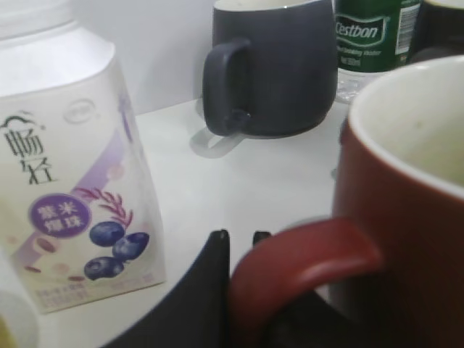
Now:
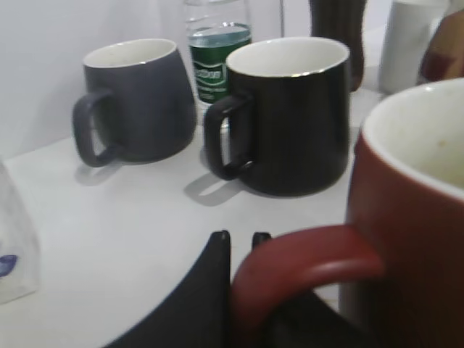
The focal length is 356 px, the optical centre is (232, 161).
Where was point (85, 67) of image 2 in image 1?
[216, 12]
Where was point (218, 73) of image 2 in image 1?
[375, 30]
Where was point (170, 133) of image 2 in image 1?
[308, 102]
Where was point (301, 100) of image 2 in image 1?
out of view
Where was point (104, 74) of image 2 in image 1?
[243, 20]
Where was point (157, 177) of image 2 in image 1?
[290, 156]
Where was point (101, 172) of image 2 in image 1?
[219, 143]
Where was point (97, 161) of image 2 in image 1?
[224, 128]
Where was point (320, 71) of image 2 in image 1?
out of view
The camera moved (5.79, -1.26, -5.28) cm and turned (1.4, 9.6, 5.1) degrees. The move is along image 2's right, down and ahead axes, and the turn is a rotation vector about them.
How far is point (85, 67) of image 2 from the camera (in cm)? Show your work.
Match in image 1: (216, 12)
Lens distortion: small
With the camera's turn undone = (216, 12) rotated by (-1.4, -9.6, -5.1) degrees = (143, 23)
Disparity in x = 143 - 85 = 58 px
Pixels from centre = 143 - 232 = -89 px
Depth = (focal length * move right - pixels from centre * move ahead) / disparity = (356 * 5.79 - (-89) * (-5.28)) / 58 = (2061.24 - 469.92) / 58 = 1591.32 / 58 = 27.4 cm
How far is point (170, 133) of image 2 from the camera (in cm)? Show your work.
Match in image 1: (308, 102)
Lens distortion: small
With the camera's turn undone = (308, 102) rotated by (-1.4, -9.6, -5.1) degrees = (242, 108)
Disparity in x = 242 - 170 = 72 px
Pixels from centre = 242 - 232 = 10 px
Depth = (focal length * move right - pixels from centre * move ahead) / disparity = (356 * 5.79 - 10 * (-5.28)) / 72 = (2061.24 - (-52.8)) / 72 = 2114.04 / 72 = 29.4 cm
